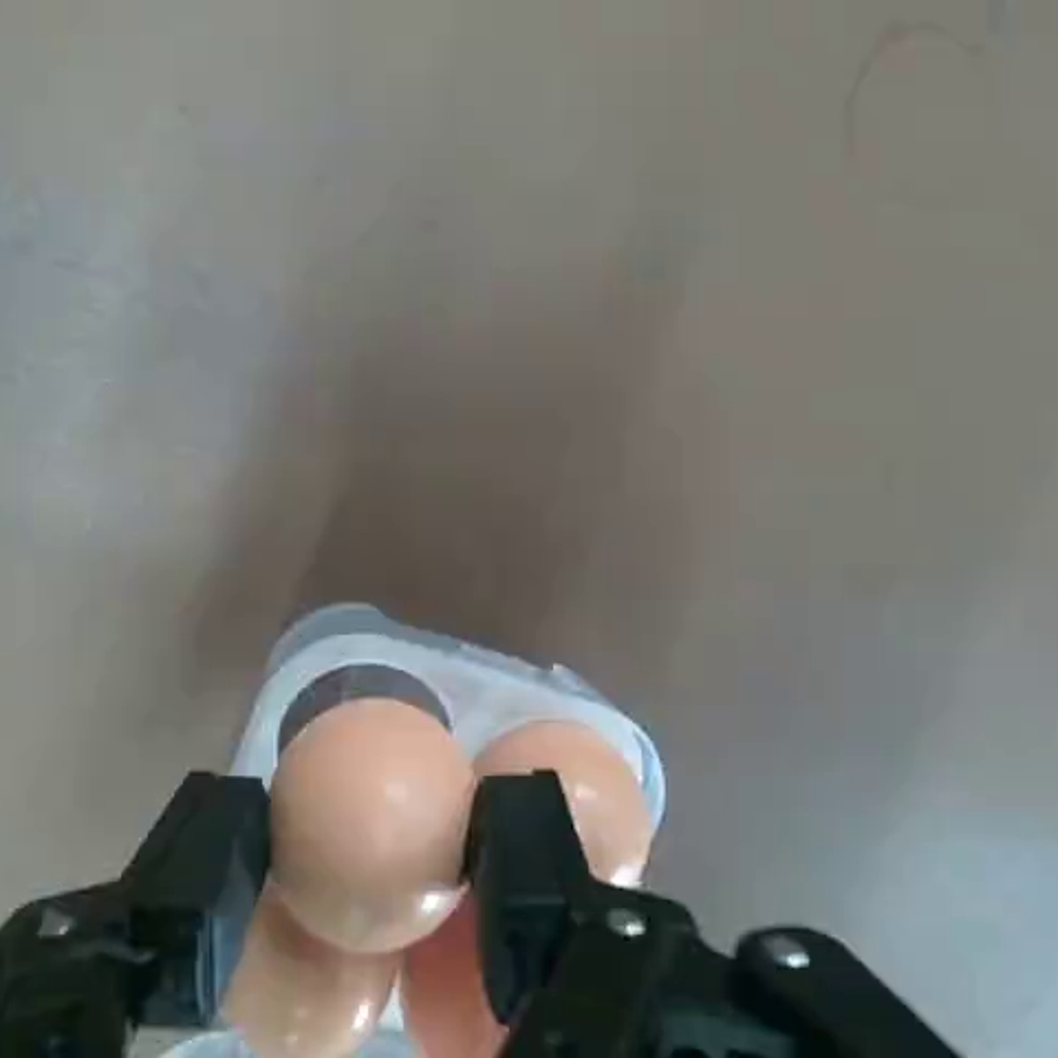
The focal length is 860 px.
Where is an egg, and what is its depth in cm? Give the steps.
Pixel: (373, 781)
Opposite edges: (372, 697), (372, 951)
Apparent span = 951 − 697 = 254 px
Physical span ≈ 3.9 cm
Depth = focal length × physical span / apparent span = 860 × 3.9 / 254 = 13.2 cm
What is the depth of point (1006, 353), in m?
0.238
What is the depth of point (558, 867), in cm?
11.0
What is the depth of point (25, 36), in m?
0.185
